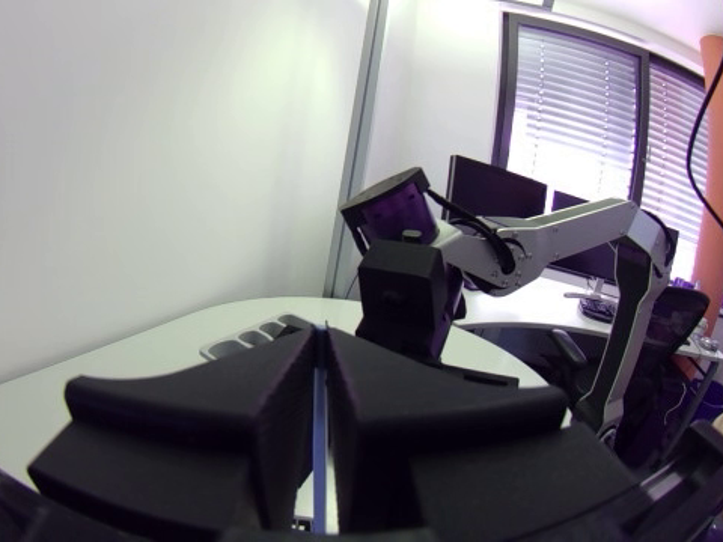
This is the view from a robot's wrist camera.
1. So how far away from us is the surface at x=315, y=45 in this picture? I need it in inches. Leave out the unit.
39.4
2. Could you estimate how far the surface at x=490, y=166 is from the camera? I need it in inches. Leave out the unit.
53.0
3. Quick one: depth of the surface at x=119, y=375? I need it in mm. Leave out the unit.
506
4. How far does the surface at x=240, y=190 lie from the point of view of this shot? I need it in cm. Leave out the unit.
89.4
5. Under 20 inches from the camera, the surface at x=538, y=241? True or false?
true
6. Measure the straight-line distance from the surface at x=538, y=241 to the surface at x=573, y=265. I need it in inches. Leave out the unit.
62.6
